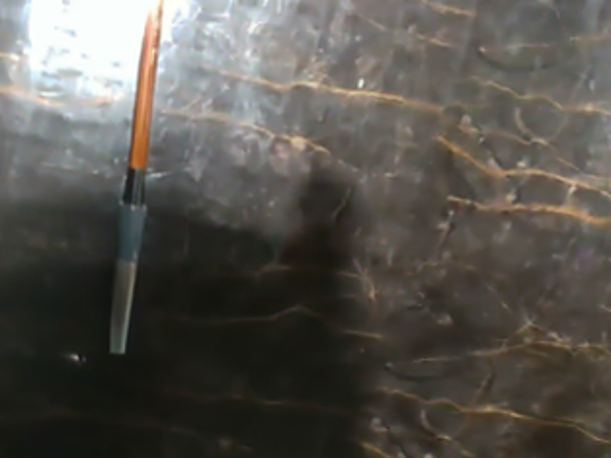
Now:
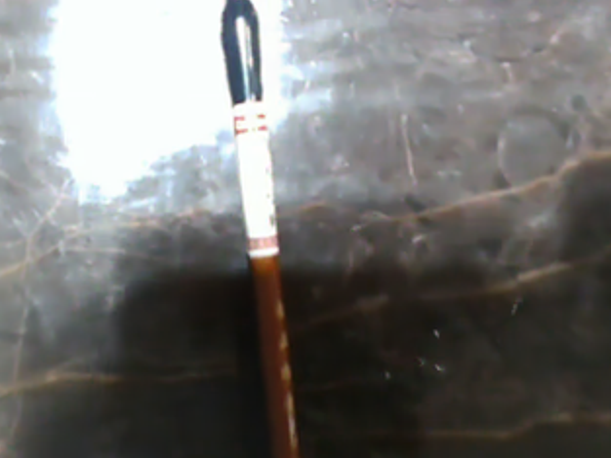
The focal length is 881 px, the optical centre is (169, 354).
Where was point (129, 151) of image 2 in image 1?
out of view
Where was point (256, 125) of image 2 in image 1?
out of view
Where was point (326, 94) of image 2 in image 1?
out of view
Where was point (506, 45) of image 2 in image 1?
out of view
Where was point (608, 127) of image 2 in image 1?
out of view
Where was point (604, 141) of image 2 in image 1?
out of view
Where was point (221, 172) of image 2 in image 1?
out of view
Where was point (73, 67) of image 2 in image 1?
out of view
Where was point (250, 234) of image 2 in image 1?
out of view
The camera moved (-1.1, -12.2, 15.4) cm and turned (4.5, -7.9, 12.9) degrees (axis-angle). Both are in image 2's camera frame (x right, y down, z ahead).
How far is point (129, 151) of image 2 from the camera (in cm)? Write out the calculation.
Same point in image 1: out of view, so can't triangulate
Estimated depth ~ 21.8 cm
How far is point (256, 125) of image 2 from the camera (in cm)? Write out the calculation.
Same point in image 1: out of view, so can't triangulate
Estimated depth ~ 21.7 cm
